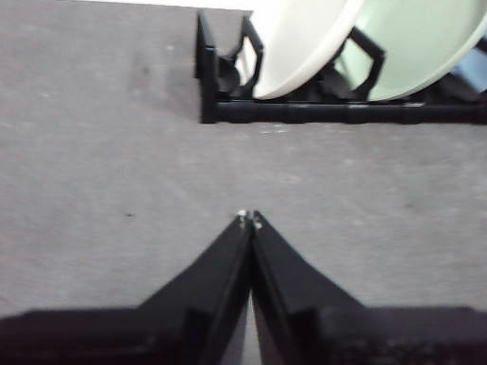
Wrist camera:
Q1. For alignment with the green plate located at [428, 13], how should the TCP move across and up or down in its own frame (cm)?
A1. right 19.8 cm and up 3.5 cm

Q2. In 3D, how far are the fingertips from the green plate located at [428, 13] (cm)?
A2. roughly 43.3 cm

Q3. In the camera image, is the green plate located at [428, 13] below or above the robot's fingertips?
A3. above

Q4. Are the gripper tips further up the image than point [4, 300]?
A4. yes

